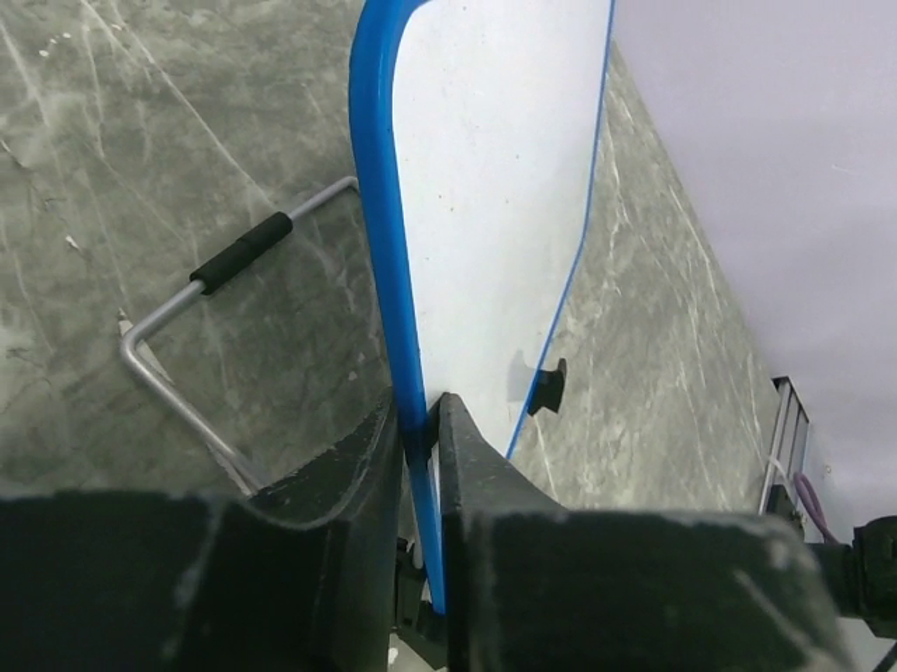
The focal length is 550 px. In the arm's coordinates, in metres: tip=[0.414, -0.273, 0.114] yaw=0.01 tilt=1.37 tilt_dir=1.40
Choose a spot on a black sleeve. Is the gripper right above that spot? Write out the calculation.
Black sleeve: at (241, 254)
Where the gripper would land: (268, 458)
Gap right in the image ≈ -0.028 m
Gap up in the image ≈ 0.079 m
Image right, in the arm's axes = (cos(yaw), sin(yaw)) = (cos(0.01), sin(0.01)) = (1.000, 0.010)
Image up, in the arm's axes = (-sin(yaw), cos(yaw)) = (-0.010, 1.000)
Move = gap right * image right + gap up * image up = -0.028 * (1.000, 0.010) + 0.079 * (-0.010, 1.000) = (-0.029, 0.079) m
New position = tip + move = (0.414, -0.273) + (-0.029, 0.079) = (0.385, -0.194) m
Length of the move = sqrt((-0.029)^2 + 0.079^2) = 0.084 m
Lined up (within 0.02 m)? 0.084 >= 0.02, so no
